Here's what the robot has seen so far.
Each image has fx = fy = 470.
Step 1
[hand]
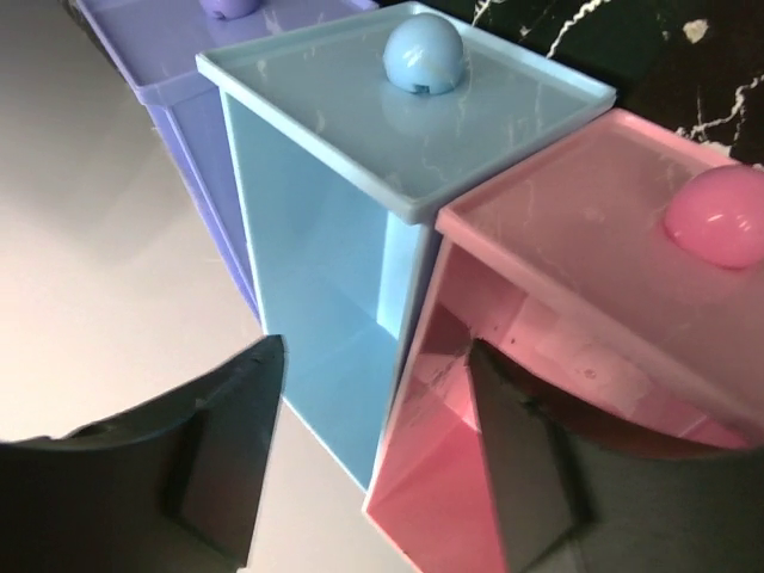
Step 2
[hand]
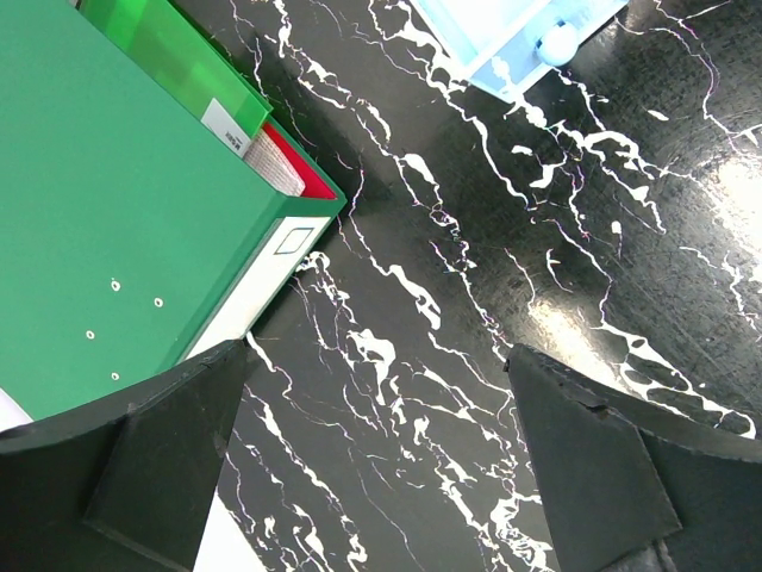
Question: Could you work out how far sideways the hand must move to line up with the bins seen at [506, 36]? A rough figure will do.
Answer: Right 52 millimetres.

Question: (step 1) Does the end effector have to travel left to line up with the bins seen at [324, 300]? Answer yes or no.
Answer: Yes.

